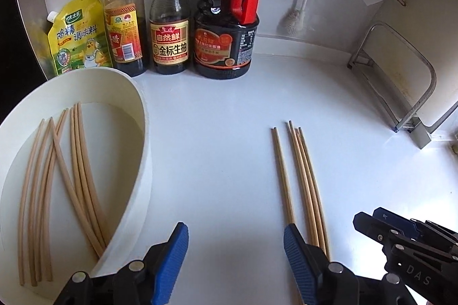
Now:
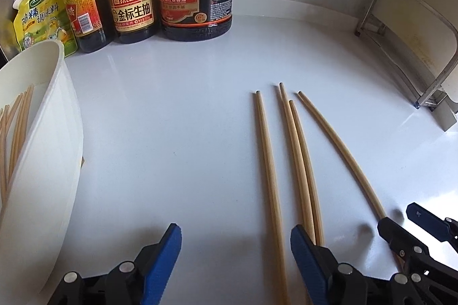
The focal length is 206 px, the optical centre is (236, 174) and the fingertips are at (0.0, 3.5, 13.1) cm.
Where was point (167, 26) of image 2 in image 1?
[200, 64]
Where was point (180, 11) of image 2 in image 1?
[214, 55]
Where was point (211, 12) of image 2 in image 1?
[238, 58]
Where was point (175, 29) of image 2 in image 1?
[207, 68]
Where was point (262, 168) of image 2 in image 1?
[282, 192]
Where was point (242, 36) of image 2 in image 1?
[258, 76]
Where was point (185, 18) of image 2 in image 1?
[217, 61]
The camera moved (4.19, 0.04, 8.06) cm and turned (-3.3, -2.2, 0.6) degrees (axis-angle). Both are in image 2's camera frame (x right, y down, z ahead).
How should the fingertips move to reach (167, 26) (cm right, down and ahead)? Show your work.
Match in image 1: (200, 64)
Lens distortion: too large to triangulate
Estimated depth ≈ 20.6 cm
Right of the camera ≈ -9.0 cm
Down from the camera ≈ -19.4 cm
Offset = (right, down, depth) − fingertips = (-9.0, -19.4, 20.6) − (0.0, 3.5, 13.1) = (-9.0, -22.9, 7.5) cm
Is that point where the fingertips would close? no
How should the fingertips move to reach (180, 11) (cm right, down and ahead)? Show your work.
Match in image 1: (214, 55)
Lens distortion: too large to triangulate
Estimated depth ≈ 18.0 cm
Right of the camera ≈ -6.6 cm
Down from the camera ≈ -19.3 cm
Offset = (right, down, depth) − fingertips = (-6.6, -19.3, 18.0) − (0.0, 3.5, 13.1) = (-6.6, -22.8, 4.9) cm
Is that point where the fingertips would close? no
